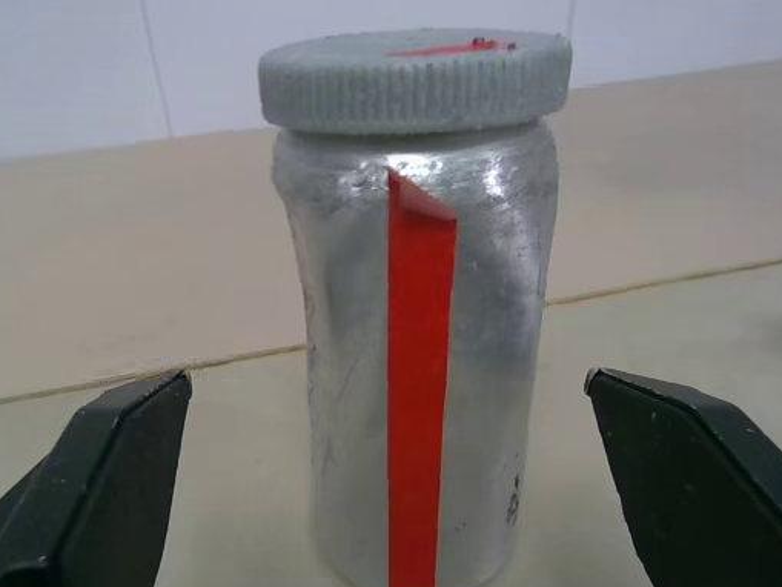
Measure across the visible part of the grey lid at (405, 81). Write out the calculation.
Physical size: about 4.8 cm
Edge pixels: (260, 81), (567, 81)
Apparent size = 567 - 260 = 307 px
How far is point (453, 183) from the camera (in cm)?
9.0
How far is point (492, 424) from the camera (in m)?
0.114
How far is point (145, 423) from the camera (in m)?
0.078
